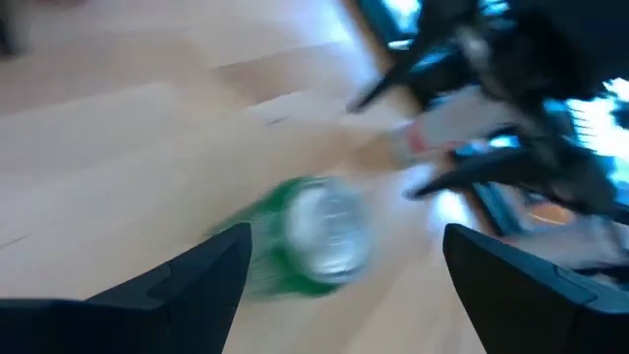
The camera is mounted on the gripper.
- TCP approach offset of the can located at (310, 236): 1.5 inches
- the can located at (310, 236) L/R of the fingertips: left
